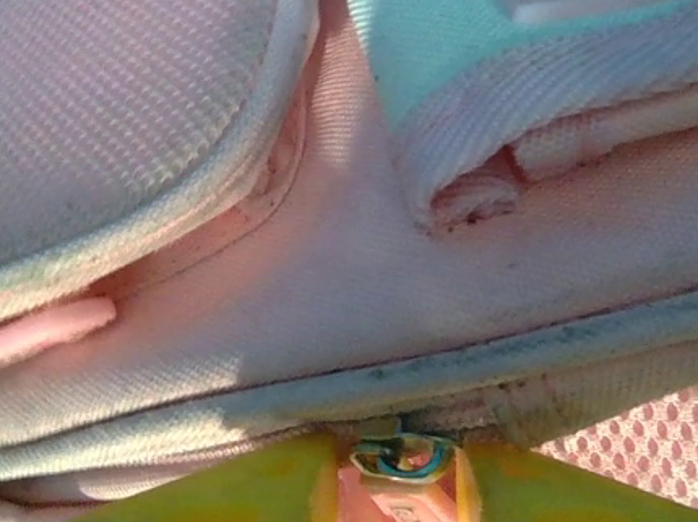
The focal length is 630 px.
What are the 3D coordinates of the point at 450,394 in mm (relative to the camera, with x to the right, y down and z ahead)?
(14, 18, 86)

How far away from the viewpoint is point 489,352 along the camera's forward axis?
0.08 metres

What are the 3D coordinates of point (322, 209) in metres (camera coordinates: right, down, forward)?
(-0.004, -0.008, 0.095)

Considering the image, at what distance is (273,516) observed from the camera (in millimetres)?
69

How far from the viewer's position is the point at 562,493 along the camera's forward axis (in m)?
0.07

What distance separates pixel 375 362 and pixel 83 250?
44mm

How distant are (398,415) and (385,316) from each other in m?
0.01

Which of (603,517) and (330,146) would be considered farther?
(330,146)

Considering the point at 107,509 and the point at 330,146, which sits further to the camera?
the point at 330,146

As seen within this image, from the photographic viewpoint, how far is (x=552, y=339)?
0.264ft

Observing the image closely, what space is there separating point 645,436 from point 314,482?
5.7cm

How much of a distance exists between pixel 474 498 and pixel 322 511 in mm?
19

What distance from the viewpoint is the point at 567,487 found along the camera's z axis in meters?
0.07

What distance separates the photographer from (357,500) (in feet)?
0.33

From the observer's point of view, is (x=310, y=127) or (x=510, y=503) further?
(x=310, y=127)

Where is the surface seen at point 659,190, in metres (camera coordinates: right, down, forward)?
(0.041, -0.009, 0.080)

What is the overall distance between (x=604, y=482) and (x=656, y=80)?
0.156 feet

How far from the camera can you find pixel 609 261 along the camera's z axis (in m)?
0.08

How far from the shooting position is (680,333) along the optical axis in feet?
0.25

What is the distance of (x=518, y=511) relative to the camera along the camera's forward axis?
6.8cm

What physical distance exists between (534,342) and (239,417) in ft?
0.14
